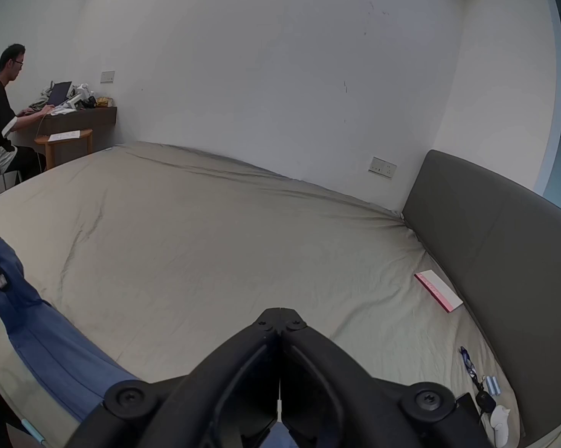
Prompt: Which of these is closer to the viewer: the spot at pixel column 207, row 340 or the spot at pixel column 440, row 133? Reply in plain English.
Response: The spot at pixel column 207, row 340 sits closer.

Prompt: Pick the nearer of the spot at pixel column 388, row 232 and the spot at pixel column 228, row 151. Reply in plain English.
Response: The nearer one is the spot at pixel column 388, row 232.

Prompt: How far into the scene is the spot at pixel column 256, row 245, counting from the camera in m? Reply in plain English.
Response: It's 0.662 m away.

